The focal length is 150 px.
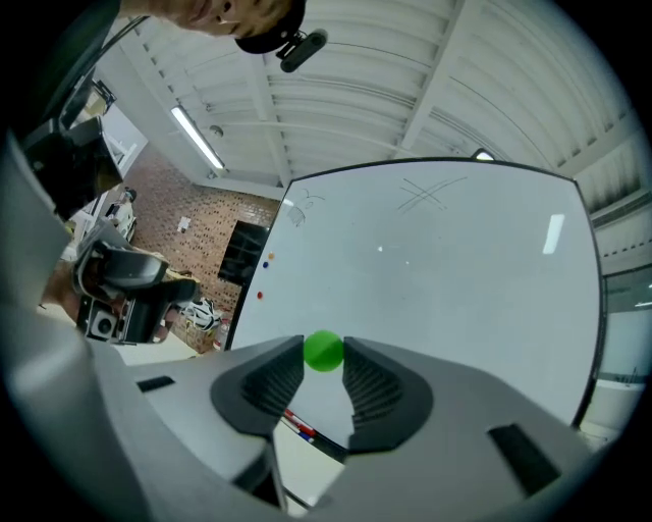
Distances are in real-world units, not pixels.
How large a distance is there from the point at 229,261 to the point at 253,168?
6.547 feet

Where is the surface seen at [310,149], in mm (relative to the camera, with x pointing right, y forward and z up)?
(-214, 1873, 1525)

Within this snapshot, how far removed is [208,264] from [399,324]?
303.6 cm

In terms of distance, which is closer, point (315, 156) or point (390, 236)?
point (390, 236)

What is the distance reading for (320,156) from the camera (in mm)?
1958

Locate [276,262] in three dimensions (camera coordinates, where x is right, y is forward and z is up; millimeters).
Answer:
(-192, 587, -14)

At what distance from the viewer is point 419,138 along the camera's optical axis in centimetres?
119.9

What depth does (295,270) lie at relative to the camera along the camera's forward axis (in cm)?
52.0

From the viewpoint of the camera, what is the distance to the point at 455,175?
337 mm

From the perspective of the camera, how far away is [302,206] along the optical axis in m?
0.626

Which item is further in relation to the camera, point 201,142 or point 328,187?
point 201,142

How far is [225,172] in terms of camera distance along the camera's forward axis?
277.1 centimetres

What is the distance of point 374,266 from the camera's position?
0.388 meters

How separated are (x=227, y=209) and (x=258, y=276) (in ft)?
8.979

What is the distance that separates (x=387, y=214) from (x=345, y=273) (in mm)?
208

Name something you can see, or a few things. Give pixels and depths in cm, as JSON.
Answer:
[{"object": "small green magnet", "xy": [324, 351], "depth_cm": 10.4}]

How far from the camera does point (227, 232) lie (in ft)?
8.160

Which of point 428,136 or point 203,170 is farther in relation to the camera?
point 203,170
